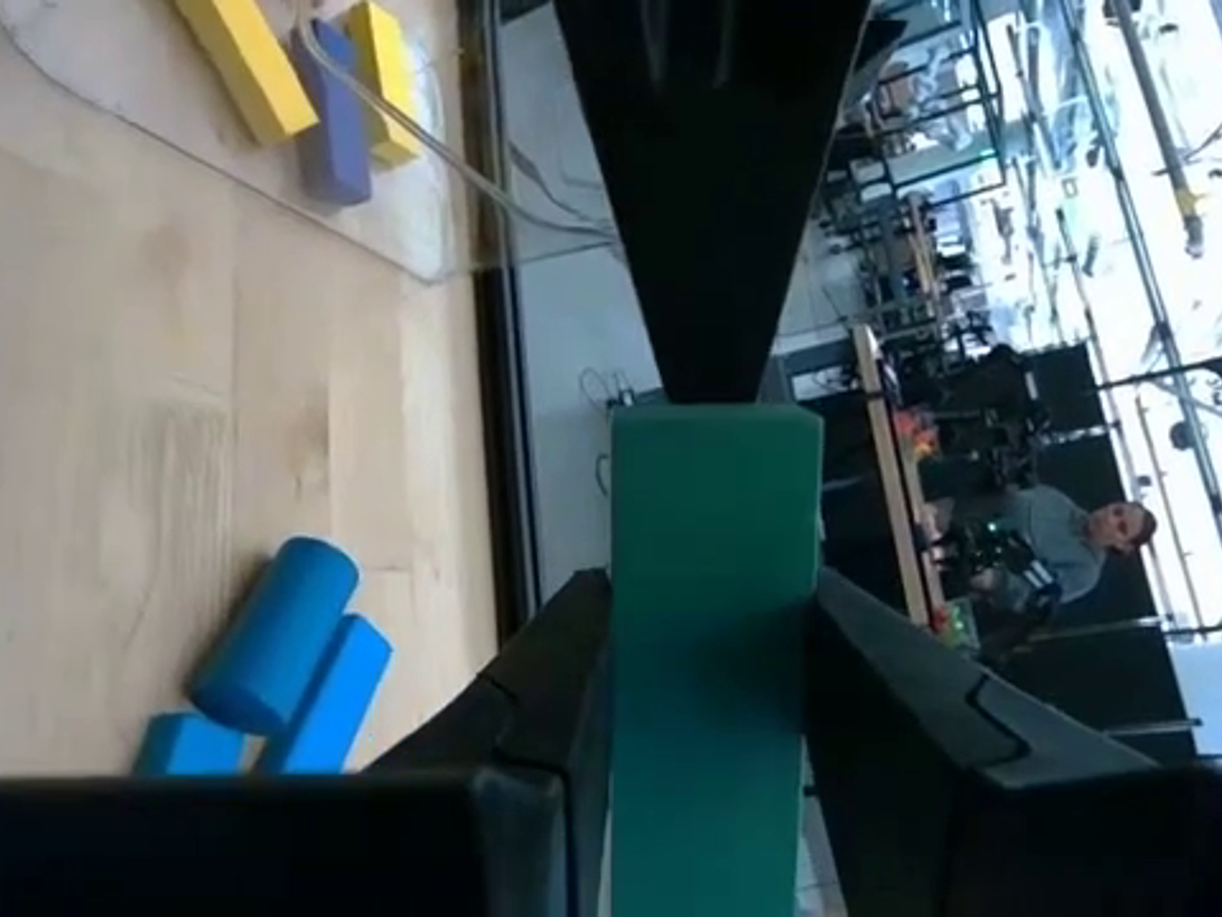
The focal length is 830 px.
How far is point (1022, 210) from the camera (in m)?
3.747
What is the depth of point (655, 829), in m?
0.098
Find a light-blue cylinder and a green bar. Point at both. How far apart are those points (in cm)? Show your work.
Light-blue cylinder: pixel (248, 689), depth ≈ 24.9 cm
Green bar: pixel (719, 467), depth ≈ 9.5 cm
Difference in the image plane ≈ 14.2 cm
Depth difference = 24.9 − 9.5 = 15.4 cm
Total distance = √(difference in the image plane² + depth difference²) = √(14.2² + 15.4²) = 20.9 cm
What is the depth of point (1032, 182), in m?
3.721
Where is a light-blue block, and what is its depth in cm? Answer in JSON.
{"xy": [192, 747], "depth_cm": 24.1}
